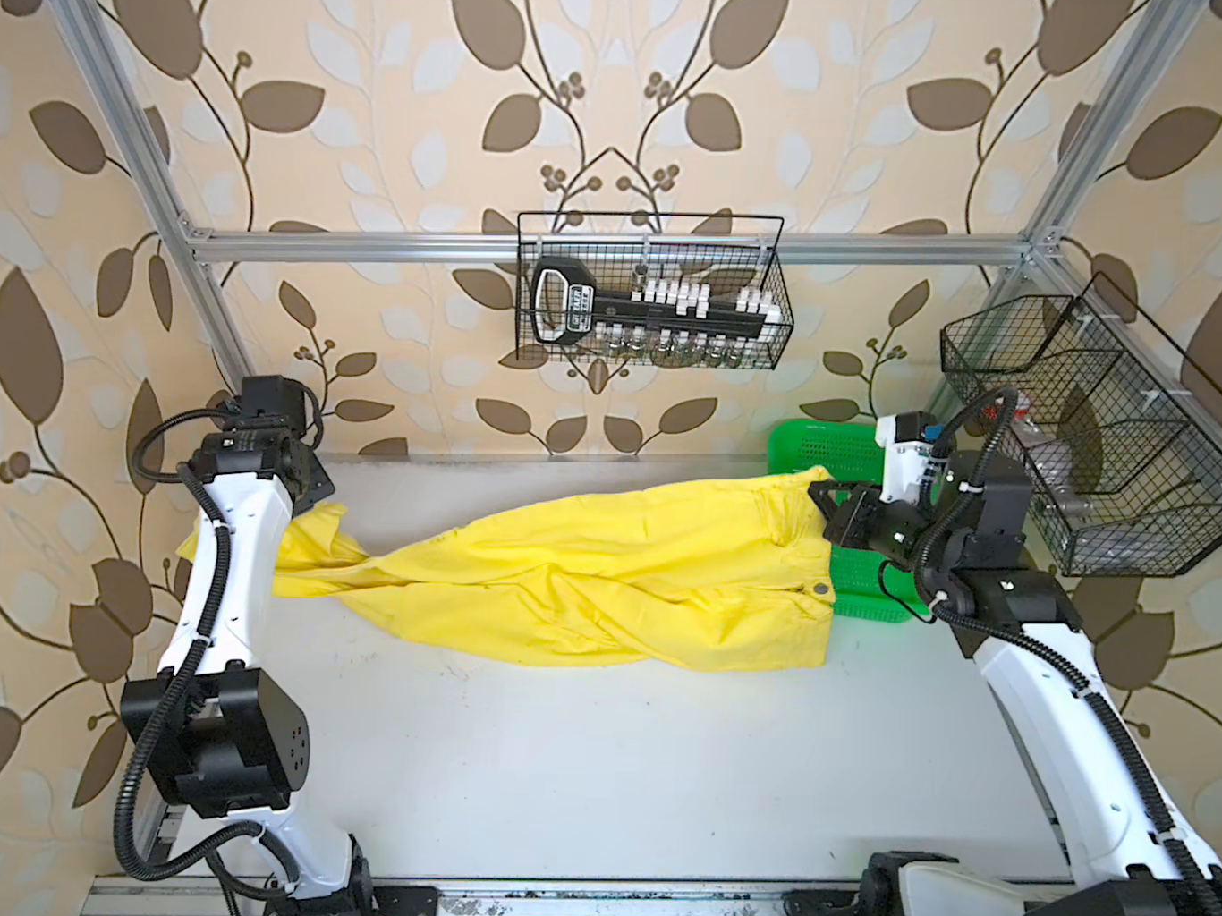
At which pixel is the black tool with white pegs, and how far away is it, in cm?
(568, 304), 85.7 cm
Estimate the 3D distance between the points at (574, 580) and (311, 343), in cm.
58.5
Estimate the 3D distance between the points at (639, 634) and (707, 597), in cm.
10.6
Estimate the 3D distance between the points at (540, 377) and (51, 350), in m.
0.67
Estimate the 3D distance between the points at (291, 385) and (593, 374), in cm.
58.4
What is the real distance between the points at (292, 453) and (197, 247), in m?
0.54
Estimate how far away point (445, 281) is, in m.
0.99
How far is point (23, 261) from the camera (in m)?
0.68
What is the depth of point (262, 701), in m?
0.45
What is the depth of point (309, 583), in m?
0.89
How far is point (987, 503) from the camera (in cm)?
54.1
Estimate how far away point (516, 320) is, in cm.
83.5
